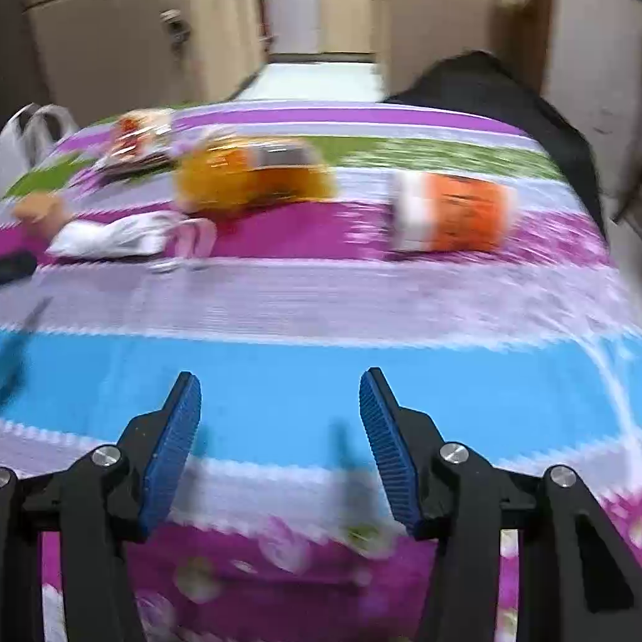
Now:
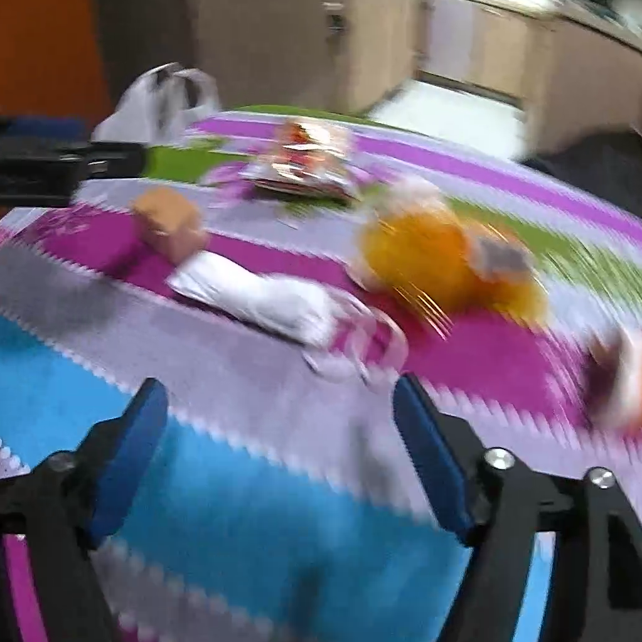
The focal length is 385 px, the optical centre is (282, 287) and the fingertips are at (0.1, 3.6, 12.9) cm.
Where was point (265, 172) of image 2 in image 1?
[107, 161]
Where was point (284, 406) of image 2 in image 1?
[138, 300]
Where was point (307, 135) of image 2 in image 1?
[134, 124]
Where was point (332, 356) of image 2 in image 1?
[167, 259]
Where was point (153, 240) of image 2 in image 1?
[34, 232]
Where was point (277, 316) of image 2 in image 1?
[119, 243]
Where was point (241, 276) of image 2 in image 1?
[94, 228]
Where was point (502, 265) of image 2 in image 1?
[281, 161]
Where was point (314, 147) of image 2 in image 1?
[139, 132]
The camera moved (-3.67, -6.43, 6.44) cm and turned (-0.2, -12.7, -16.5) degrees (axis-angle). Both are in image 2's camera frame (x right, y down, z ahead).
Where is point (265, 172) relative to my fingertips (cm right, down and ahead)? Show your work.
Match in image 1: (107, 161)
Lens distortion: too large to triangulate
Depth ≈ 27.5 cm
Right of the camera ≈ -1.2 cm
Down from the camera ≈ -8.5 cm
From the fingertips = (right, down, depth) - fingertips = (-1.2, -8.5, 27.5) - (0.1, 3.6, 12.9) = (-1.3, -12.1, 14.6) cm
Between the fingers? no
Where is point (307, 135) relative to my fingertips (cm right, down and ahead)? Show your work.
Match in image 1: (134, 124)
Lens distortion: too large to triangulate
Depth ≈ 27.3 cm
Right of the camera ≈ 1.9 cm
Down from the camera ≈ -11.5 cm
From the fingertips = (right, down, depth) - fingertips = (1.9, -11.5, 27.3) - (0.1, 3.6, 12.9) = (1.8, -15.1, 14.4) cm
Between the fingers? no
